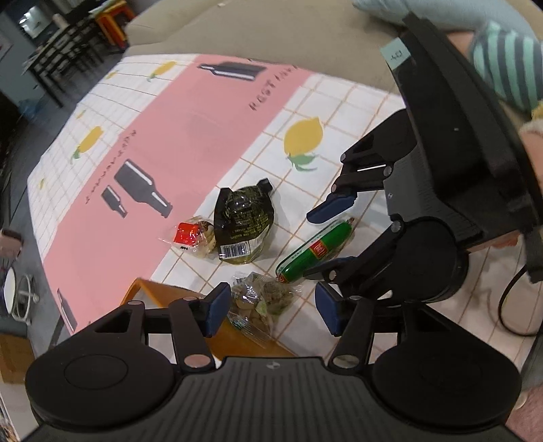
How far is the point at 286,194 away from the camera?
27.9 centimetres

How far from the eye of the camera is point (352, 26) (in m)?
0.376

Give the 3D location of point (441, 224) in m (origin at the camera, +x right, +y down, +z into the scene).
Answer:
(0.084, -0.002, 0.107)

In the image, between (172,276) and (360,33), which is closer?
(172,276)

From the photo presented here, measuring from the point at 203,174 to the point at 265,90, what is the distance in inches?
6.40

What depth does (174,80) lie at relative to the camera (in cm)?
43.7

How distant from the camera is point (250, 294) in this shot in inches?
7.97

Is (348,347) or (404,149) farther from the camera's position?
(404,149)

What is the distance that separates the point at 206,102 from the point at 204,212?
20.6 cm

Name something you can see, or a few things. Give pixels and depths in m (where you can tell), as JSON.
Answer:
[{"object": "tablecloth", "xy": [190, 136], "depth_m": 0.353}, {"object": "dark green packet", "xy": [242, 222], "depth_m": 0.256}, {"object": "orange box", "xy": [217, 331]}, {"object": "red label", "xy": [193, 236], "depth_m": 0.239}]

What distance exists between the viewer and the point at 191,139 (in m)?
0.350

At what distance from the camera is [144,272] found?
291 millimetres

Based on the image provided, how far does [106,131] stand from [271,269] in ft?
1.606

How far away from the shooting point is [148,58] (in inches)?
21.39

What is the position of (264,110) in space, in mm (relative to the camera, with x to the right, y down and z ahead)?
(-12, -167, 333)

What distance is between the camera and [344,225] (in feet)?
0.763

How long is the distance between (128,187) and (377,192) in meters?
0.359

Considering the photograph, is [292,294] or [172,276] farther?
[172,276]
